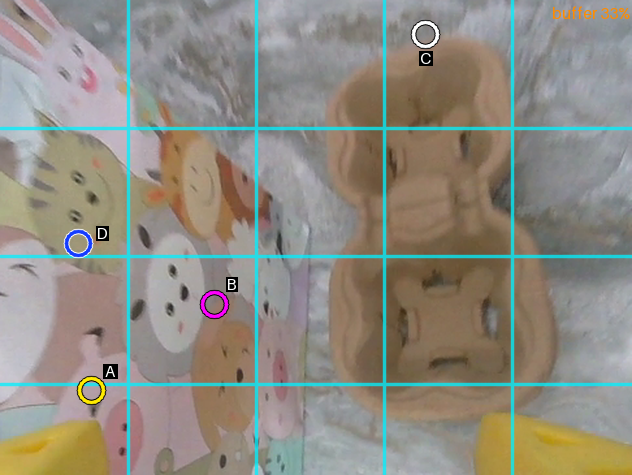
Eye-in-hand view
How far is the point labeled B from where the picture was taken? 23.8 cm
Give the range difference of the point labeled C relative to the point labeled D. 20.9 cm
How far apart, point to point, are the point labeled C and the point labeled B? 26.3 cm
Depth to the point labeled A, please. 16.4 cm
